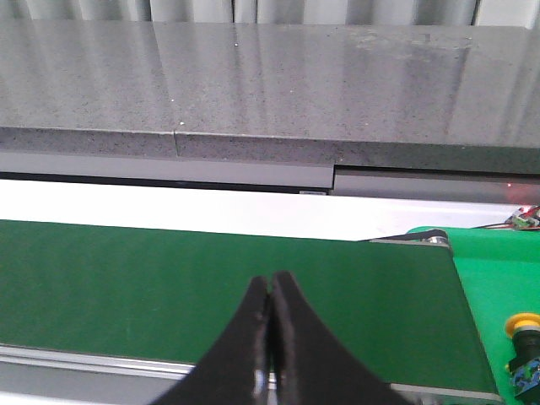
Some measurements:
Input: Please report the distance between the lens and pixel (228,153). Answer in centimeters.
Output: 56.9cm
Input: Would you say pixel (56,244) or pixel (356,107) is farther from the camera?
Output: pixel (356,107)
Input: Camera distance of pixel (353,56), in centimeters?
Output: 82.0cm
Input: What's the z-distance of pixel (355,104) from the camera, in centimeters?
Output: 63.0cm
